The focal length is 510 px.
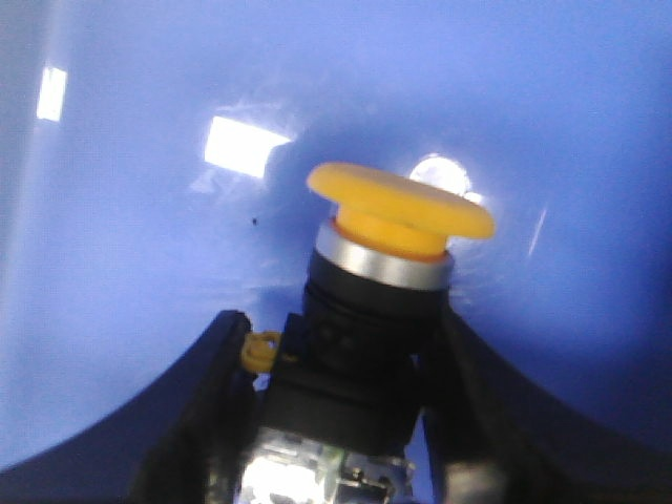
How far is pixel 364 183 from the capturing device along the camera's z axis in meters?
0.101

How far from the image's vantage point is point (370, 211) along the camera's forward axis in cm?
10.0

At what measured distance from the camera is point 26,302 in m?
0.147

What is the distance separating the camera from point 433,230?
10.0 cm

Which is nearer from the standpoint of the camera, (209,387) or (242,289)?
(209,387)

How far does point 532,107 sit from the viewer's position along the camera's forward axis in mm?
135

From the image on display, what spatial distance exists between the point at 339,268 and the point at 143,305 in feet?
0.235

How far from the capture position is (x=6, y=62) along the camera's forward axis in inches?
5.06

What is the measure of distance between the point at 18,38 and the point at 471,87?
0.115 metres

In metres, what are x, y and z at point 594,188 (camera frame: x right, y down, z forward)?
(0.068, -0.011, 0.137)

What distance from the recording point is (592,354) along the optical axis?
0.142 metres

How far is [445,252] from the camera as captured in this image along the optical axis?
11.0 cm

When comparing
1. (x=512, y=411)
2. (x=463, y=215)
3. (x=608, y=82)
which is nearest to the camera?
(x=512, y=411)

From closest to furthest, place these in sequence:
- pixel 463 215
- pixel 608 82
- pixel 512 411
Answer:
pixel 512 411, pixel 463 215, pixel 608 82

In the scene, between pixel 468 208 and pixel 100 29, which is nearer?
pixel 468 208

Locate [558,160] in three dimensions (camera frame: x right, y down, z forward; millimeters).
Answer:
(58, -18, 136)

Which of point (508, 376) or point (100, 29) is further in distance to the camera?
point (100, 29)

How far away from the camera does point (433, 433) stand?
10.8cm

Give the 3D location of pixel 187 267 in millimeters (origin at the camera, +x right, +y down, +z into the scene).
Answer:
(-42, 11, 144)

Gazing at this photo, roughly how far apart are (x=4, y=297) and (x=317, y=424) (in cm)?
10.2

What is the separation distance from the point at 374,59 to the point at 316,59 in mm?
15

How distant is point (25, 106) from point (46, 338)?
0.064 metres
